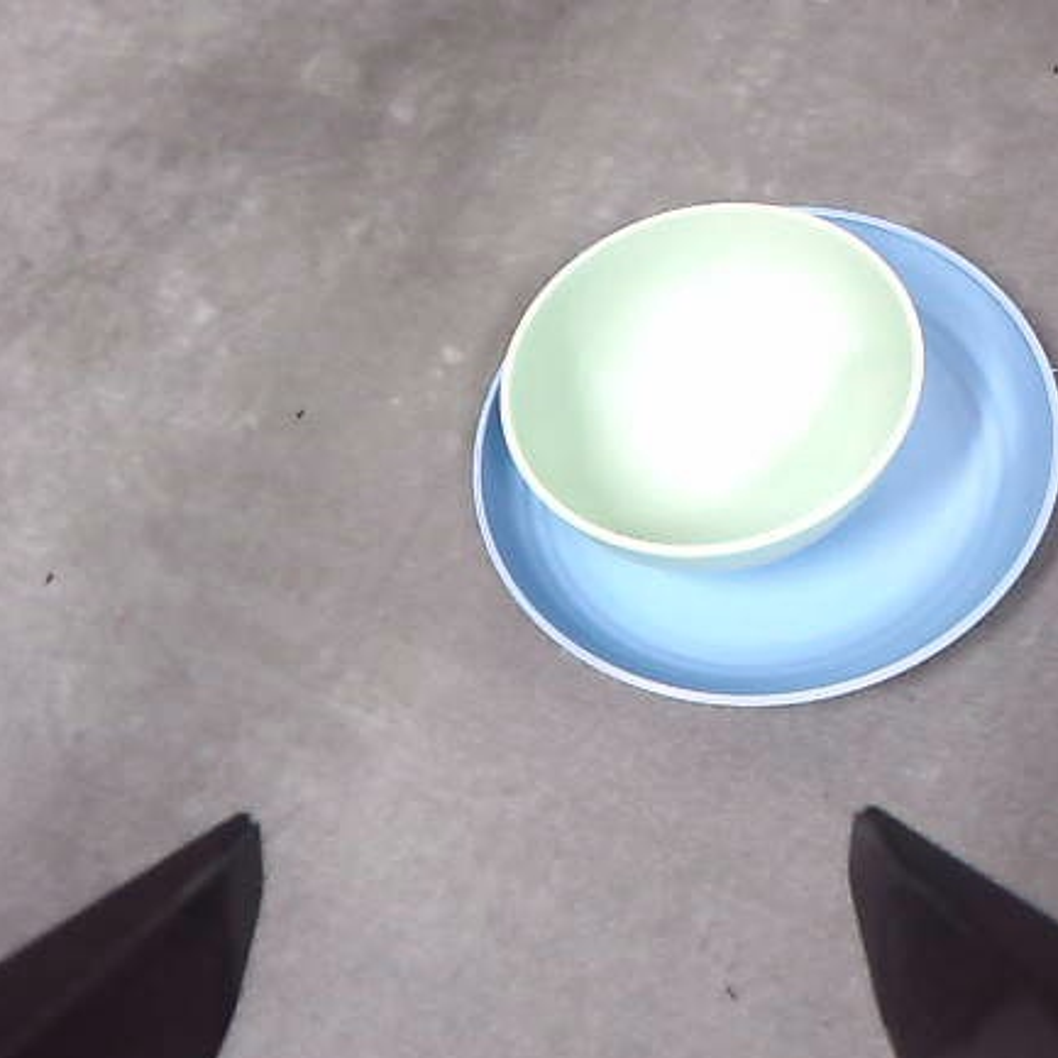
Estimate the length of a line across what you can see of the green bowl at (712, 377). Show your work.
Real size ≈ 13.6 cm
Edge pixels: (502, 384), (922, 384)
Apparent size = 922 − 502 = 420 px
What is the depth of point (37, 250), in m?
0.54
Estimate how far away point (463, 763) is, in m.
0.38
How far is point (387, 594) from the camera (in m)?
0.42
